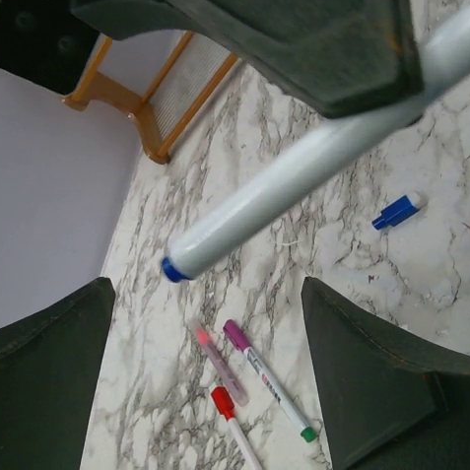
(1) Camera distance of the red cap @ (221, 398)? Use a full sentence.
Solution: The distance from the camera to the red cap @ (221, 398) is 37.7 cm.
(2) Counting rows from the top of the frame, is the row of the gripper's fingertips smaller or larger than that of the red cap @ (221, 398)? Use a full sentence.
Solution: The row number is smaller for the gripper's fingertips.
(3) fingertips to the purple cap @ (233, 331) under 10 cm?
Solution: No
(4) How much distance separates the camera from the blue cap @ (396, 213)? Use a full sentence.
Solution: The depth of the blue cap @ (396, 213) is 29.5 cm.
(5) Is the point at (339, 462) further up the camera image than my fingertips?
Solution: No.
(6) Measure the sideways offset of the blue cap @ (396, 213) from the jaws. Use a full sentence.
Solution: The side-to-side move that centers the gripper on the blue cap @ (396, 213) is 13.8 cm to the right.
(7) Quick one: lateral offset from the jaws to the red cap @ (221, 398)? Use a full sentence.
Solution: Measured sideways from the fingers, the position of the red cap @ (221, 398) is 0.2 cm to the right.
